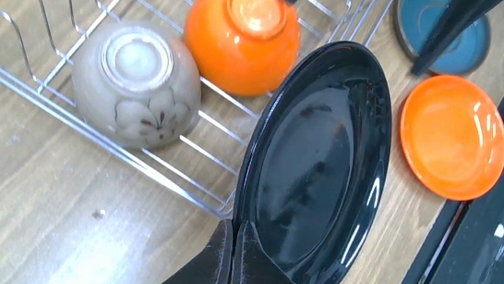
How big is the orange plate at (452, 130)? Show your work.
True span ~ 15.2 cm
Edge pixels: (425, 80), (482, 195)
Span in the image = sqrt((482 - 425)**2 + (195 - 80)**2) = 128 px
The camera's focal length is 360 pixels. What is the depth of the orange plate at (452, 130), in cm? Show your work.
Depth = focal length * true span / span in the image = 360 * 15.2 / 128 = 42.8 cm
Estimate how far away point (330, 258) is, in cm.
21.7
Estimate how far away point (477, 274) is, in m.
0.433
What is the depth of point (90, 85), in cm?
27.6
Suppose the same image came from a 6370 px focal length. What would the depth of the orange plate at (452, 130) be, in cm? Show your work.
Depth = focal length * true span / span in the image = 6370 * 15.2 / 128 = 756.4 cm
